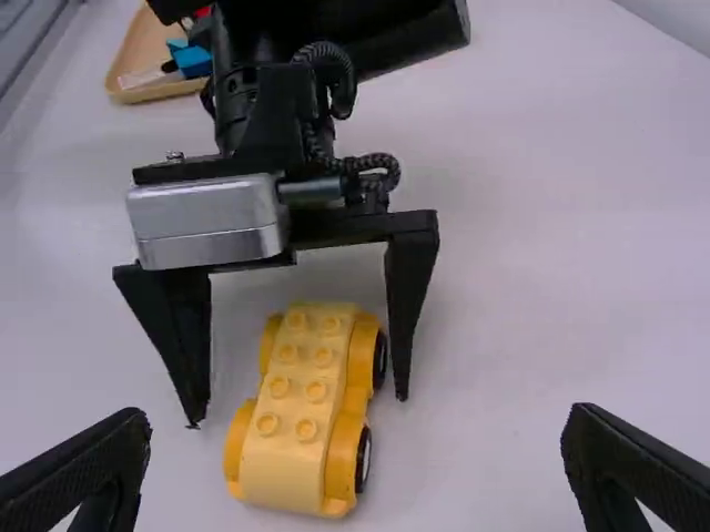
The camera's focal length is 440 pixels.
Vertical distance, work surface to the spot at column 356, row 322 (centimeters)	4
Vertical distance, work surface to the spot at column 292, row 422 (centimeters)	4
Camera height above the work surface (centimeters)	21
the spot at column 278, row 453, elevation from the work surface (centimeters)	4
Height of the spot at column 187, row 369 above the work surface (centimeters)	4
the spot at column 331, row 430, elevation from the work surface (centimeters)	4
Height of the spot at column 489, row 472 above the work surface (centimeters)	0
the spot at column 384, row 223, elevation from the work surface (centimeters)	8
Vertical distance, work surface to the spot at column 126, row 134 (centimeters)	0
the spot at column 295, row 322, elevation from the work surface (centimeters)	4
